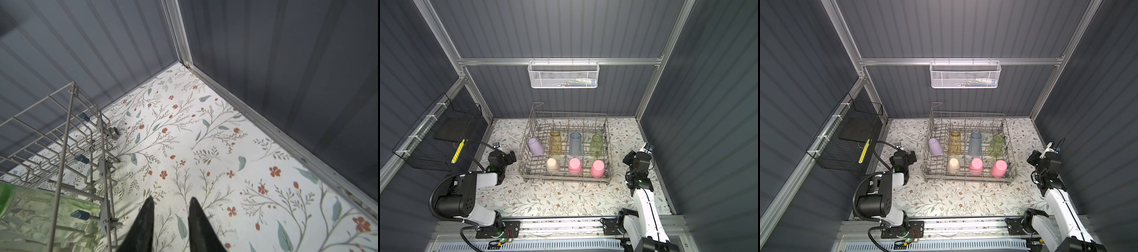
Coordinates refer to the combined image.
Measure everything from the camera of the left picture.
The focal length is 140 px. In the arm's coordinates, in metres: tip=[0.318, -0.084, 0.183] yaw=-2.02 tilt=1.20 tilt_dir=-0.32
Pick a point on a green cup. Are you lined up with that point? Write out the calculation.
Green cup: at (29, 211)
Spot straight below the gripper: (208, 235)
Offset right in the picture ≈ -0.219 m
Offset up in the picture ≈ 0.017 m
Picture right, in the arm's axes = (cos(yaw), sin(yaw)) = (cos(-2.02), sin(-2.02)) = (-0.434, -0.901)
Picture up, in the arm's axes = (-sin(yaw), cos(yaw)) = (0.901, -0.434)
Move = offset right × picture right + offset up × picture up = -0.219 × (-0.434, -0.901) + 0.017 × (0.901, -0.434) = (0.110, 0.190) m
New position = tip + move = (0.318, -0.084) + (0.110, 0.190) = (0.428, 0.106) m
Distance to move = √(0.110² + 0.190²) = 0.220 m
Lined up (within 0.02 m)? 0.220 ≥ 0.02, so no
